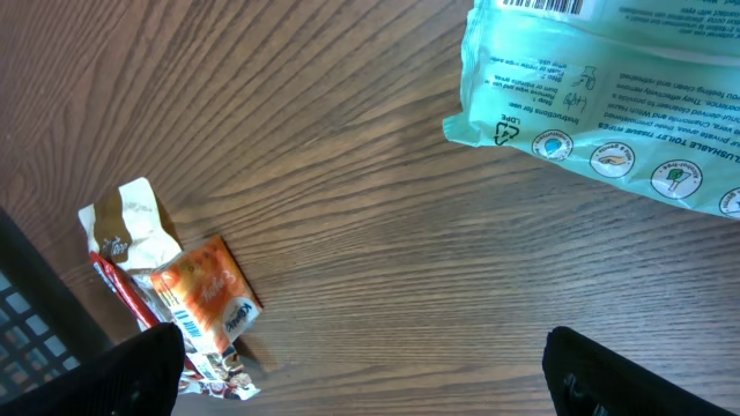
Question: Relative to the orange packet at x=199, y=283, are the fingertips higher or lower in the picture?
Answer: Lower.

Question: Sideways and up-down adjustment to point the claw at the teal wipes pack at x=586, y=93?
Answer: Right: 0.070 m / up: 0.055 m.

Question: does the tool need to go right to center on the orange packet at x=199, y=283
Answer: No.

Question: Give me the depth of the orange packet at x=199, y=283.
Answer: 0.266 m.

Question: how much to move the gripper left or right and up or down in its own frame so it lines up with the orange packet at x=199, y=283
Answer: Left: 0.120 m / down: 0.089 m.

